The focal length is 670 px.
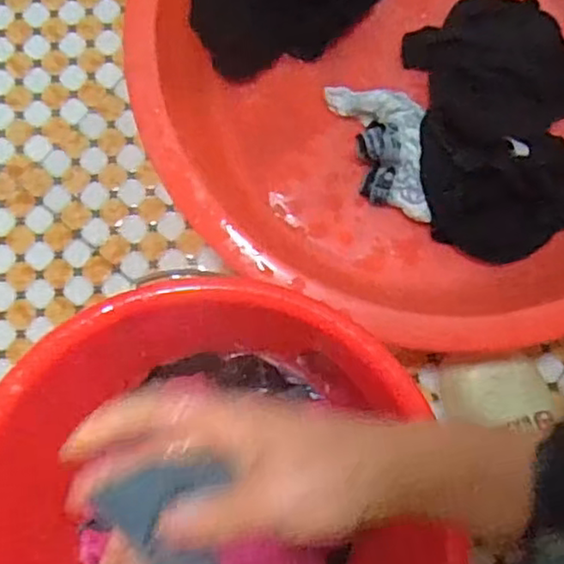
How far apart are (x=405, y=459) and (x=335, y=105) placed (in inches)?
21.81

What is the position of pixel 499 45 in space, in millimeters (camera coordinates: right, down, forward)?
(238, -260, 734)

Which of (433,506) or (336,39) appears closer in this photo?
(433,506)

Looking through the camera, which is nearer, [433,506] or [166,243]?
[433,506]

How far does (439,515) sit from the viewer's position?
28.5cm

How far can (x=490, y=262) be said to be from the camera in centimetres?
73.1

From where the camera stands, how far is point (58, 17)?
2.628 ft

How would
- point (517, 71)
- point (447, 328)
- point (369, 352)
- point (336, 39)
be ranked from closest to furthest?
point (369, 352)
point (447, 328)
point (517, 71)
point (336, 39)

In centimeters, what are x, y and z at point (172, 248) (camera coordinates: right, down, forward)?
(-12.1, -3.7, 74.4)

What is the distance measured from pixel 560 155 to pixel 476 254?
0.13m

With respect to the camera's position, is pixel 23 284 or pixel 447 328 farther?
pixel 23 284

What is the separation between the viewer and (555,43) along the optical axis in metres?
0.72

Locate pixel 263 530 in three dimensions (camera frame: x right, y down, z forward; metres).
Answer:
(-0.008, 0.105, 0.290)

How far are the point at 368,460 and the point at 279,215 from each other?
1.597ft

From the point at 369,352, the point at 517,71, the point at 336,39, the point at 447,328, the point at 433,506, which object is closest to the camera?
the point at 433,506

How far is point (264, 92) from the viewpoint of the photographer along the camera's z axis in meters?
0.78

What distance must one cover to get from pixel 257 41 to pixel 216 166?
15.8 cm

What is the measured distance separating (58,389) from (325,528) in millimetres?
221

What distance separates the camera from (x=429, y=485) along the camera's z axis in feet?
0.94

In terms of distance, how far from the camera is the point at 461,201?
2.314ft

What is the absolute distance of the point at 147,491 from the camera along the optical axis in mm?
304

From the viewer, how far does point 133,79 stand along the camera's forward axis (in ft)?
2.07

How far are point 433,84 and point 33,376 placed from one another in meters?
0.54
